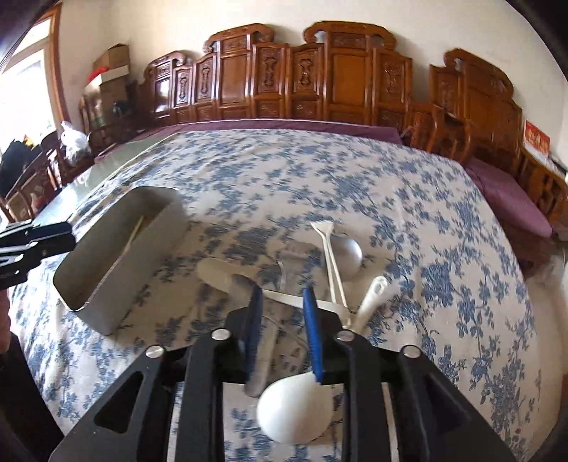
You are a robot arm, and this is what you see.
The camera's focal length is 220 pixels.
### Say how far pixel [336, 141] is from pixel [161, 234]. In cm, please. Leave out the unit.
46.7

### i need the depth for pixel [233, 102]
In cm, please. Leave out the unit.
118.9

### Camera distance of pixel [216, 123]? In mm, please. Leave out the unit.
1180

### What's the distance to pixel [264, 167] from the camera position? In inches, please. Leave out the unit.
16.1

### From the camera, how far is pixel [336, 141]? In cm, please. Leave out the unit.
51.1

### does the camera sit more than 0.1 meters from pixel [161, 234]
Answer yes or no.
Yes.

